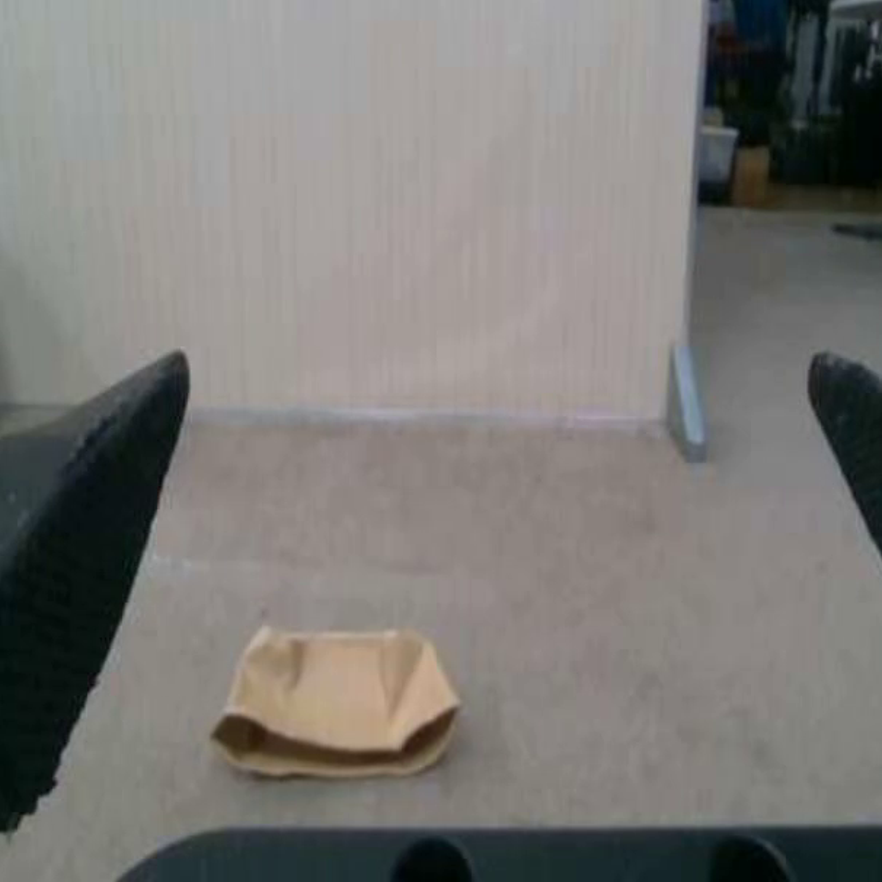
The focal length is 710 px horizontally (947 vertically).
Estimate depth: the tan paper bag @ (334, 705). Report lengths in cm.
56.7
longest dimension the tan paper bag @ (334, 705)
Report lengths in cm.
18.1
